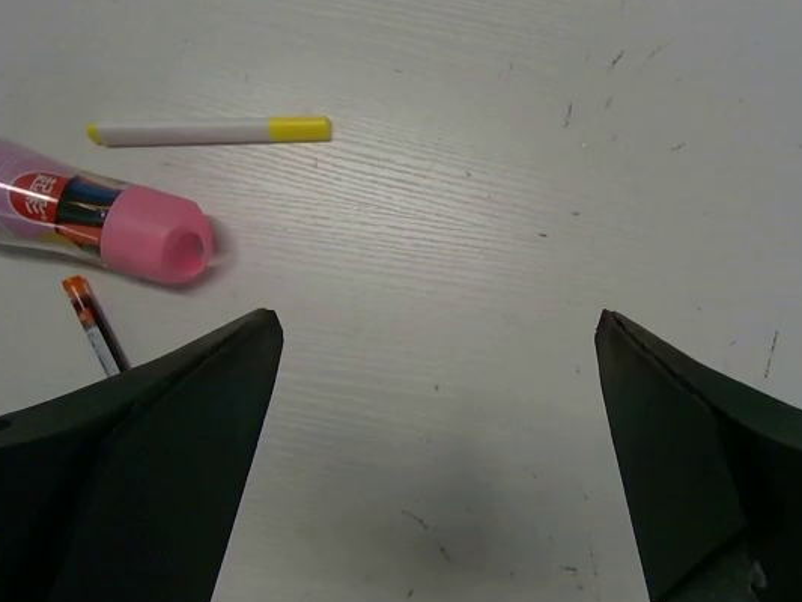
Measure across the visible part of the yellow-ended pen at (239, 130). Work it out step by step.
True size ≈ 12.5 cm
Edge pixels: (88, 135), (331, 128)
Apparent size = √((331 - 88)² + (135 - 128)²) = 243 px
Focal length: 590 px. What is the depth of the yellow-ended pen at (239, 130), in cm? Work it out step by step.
Depth = focal length · true size / apparent size = 590 · 12.5 / 243 = 30.3 cm
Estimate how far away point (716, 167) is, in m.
0.331
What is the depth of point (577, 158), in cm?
32.5
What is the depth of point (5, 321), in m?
0.293
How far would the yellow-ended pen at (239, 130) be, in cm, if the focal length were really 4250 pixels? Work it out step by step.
Depth = focal length · true size / apparent size = 4250 · 12.5 / 243 = 218.6 cm
